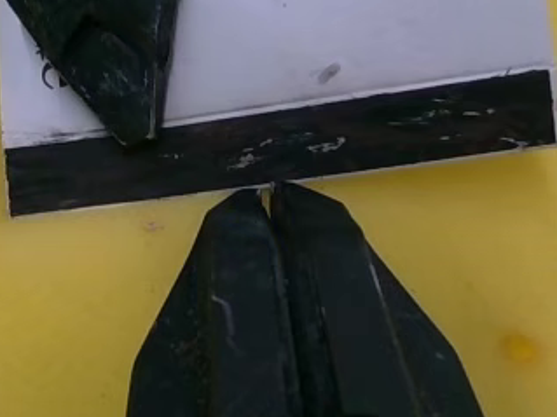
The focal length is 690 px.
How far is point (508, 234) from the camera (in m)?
0.108
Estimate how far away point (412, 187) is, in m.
0.108
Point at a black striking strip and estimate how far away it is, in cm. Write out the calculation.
Position in the image: (503, 112)
Opposite edges: (8, 182), (554, 106)
Size in the image = √((554 − 8)² + (182 − 106)²) = 551 px
True size ≈ 8.2 cm
Depth = focal length × true size ÷ size in the image = 690 × 8.2 ÷ 551 = 10.3 cm
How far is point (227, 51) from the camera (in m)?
0.104
